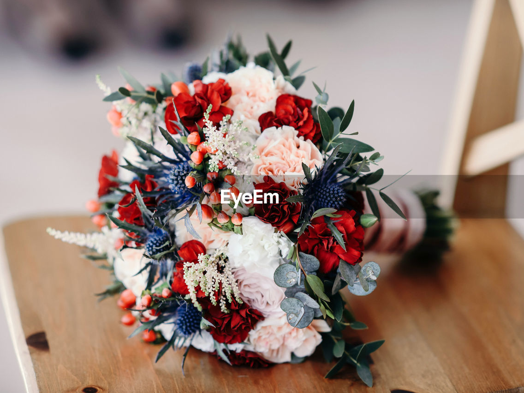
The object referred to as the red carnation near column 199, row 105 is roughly 2.0 inches long.
